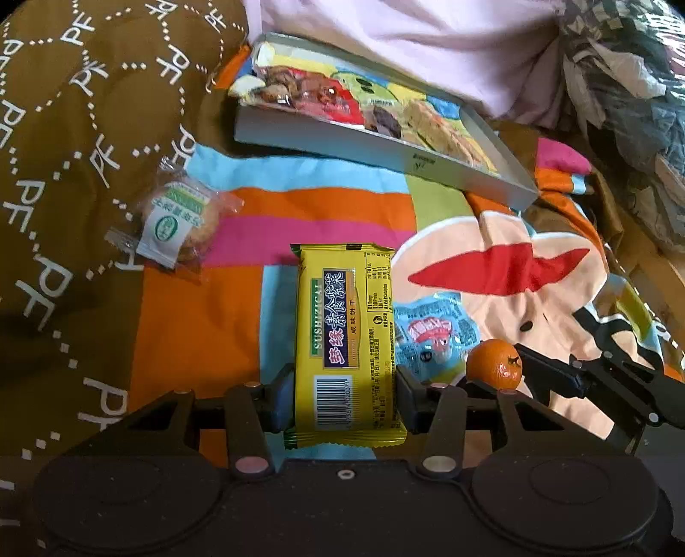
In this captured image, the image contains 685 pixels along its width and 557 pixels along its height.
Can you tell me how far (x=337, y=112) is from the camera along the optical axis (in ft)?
0.810

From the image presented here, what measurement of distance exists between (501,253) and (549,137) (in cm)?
40.6

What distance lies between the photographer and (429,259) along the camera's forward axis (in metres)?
0.261

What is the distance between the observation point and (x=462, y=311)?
258mm

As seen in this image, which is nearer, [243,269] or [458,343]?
[243,269]

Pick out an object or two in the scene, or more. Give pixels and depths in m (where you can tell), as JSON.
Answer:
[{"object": "yellow biscuit pack", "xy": [347, 339], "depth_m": 0.144}, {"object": "blue snack packet", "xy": [433, 334], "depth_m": 0.231}, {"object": "clear-wrapped round cookie", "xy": [180, 219]}]

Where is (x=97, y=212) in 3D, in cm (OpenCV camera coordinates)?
(-13.4, -4.5, 13.0)

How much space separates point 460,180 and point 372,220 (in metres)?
0.125

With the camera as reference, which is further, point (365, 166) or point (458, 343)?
point (365, 166)

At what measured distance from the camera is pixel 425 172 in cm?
28.3

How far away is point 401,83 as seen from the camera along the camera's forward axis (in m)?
0.411

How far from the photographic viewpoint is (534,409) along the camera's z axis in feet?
0.262

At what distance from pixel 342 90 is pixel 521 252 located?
0.244 metres

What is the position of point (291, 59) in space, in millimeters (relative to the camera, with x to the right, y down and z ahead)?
(-74, -321, 345)

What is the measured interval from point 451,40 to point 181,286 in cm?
51.6

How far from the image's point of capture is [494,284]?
0.927ft

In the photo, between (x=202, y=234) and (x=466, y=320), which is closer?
(x=202, y=234)

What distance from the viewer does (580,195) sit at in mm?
364
